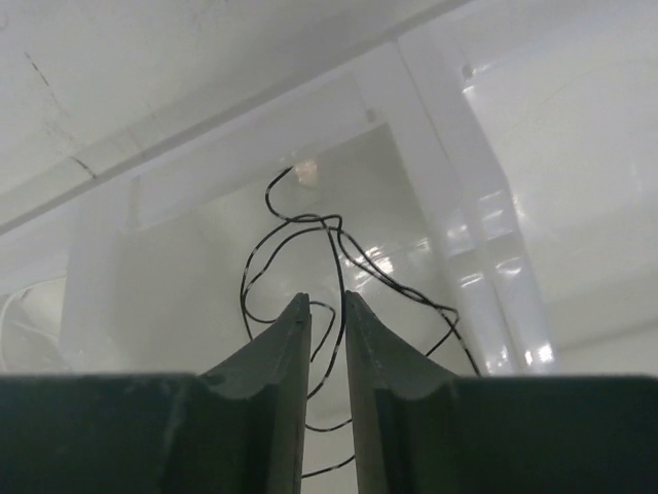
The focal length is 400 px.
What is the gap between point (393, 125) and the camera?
11.5 cm

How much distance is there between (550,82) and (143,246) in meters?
0.169

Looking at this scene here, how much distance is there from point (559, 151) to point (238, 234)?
0.476ft

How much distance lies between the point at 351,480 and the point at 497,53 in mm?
250

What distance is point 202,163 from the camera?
0.144 m

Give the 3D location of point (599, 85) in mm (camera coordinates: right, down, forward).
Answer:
(104, -64, 154)

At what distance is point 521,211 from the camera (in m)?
0.176

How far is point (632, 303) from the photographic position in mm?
189

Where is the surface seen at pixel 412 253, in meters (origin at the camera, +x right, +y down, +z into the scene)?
(0.039, 0.001, 0.188)

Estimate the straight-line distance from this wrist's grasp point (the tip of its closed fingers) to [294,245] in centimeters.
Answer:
5.0

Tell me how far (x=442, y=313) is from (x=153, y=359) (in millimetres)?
132

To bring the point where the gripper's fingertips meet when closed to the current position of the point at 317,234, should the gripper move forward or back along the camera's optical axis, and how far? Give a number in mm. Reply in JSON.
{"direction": "forward", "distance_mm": 39}

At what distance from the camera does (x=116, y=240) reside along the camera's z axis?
14.1 cm

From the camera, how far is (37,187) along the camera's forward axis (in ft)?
0.628

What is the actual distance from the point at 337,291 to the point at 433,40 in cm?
11.8

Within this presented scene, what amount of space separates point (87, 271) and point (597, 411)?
0.149m

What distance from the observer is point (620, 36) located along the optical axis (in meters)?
0.147

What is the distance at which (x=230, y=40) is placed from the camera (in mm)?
159

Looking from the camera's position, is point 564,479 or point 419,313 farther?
point 419,313

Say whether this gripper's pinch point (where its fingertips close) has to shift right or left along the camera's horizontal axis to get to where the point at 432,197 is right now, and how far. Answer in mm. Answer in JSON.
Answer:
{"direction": "right", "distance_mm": 27}

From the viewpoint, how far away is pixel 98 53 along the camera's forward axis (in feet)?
0.541

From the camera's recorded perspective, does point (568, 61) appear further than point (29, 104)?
No

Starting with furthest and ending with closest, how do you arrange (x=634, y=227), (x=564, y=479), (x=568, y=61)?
(x=634, y=227), (x=568, y=61), (x=564, y=479)

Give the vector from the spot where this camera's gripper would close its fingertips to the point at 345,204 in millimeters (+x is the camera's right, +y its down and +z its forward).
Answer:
(8, -39, 31)

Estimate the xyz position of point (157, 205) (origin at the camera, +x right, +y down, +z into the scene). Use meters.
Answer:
(-0.063, -0.017, 0.145)

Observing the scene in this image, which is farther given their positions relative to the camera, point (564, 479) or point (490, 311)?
point (490, 311)

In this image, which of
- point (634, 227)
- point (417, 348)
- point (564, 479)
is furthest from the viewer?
point (634, 227)
